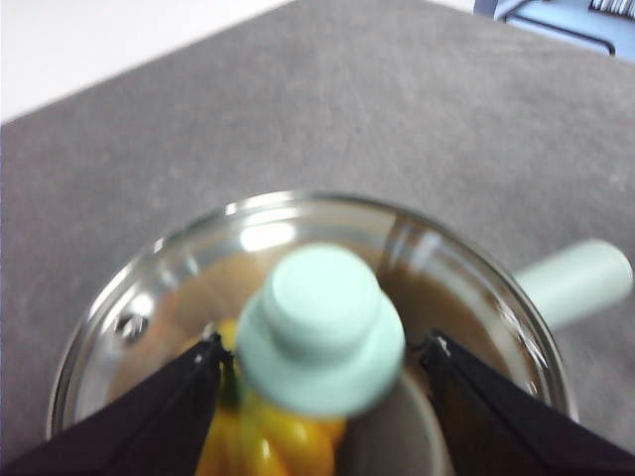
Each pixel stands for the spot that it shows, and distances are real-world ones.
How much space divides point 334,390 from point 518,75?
0.558 meters

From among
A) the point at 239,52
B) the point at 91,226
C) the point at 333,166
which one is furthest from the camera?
the point at 239,52

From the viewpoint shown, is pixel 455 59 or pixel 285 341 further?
pixel 455 59

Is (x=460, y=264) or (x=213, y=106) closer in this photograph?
(x=460, y=264)

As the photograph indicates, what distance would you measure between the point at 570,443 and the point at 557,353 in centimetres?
8.9

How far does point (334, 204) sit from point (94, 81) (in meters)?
0.451

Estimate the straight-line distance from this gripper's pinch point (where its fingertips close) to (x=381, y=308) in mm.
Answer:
19

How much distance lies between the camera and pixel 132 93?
511 millimetres

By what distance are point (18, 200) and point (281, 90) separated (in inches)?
11.34

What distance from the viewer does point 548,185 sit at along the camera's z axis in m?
0.426

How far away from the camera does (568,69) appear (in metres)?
0.575

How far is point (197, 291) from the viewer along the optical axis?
0.176 m

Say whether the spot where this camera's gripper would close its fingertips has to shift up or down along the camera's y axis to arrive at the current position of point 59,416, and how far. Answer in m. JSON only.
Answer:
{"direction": "down", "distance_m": 0.023}

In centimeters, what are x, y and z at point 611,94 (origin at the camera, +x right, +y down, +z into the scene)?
(34.1, -17.1, 53.8)

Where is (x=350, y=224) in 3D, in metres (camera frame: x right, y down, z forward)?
(0.012, -0.006, 0.203)

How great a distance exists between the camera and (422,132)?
47.8cm

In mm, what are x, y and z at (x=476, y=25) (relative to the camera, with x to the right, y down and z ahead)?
(219, -308, 654)

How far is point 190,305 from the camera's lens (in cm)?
17.3

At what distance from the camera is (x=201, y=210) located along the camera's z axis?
39.1cm

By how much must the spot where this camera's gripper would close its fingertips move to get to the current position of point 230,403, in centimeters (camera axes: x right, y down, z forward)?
(-3.0, 2.1, 1.5)

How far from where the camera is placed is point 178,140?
0.456 meters

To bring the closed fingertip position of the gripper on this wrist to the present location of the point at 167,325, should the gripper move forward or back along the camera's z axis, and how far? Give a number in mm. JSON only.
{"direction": "forward", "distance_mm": 43}

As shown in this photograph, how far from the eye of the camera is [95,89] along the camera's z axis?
51.6cm

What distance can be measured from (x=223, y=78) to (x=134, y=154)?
0.159 m

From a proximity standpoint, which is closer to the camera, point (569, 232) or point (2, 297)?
point (2, 297)

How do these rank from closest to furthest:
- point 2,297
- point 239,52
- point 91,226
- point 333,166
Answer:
point 2,297, point 91,226, point 333,166, point 239,52

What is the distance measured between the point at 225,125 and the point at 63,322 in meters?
0.252
